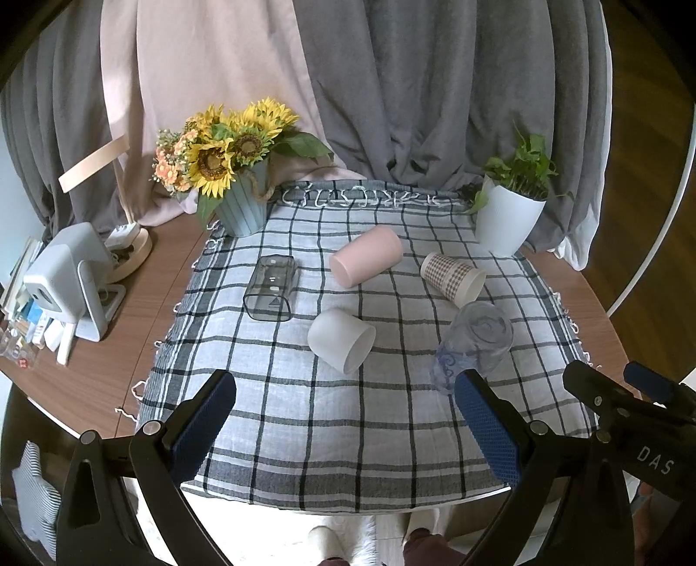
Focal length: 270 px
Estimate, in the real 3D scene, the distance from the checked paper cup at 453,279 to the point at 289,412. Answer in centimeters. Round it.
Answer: Around 30 cm, point to point.
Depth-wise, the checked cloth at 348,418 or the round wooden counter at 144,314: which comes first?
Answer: The closer one is the checked cloth.
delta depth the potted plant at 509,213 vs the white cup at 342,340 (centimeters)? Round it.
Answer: Roughly 13 cm.
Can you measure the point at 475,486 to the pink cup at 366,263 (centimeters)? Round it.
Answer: Roughly 35 cm.
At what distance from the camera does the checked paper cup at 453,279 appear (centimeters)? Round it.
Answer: Looks like 38 cm.
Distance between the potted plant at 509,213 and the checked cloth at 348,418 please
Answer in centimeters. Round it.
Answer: Looks like 46 cm.
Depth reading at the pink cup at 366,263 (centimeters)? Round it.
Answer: That's 41 cm.
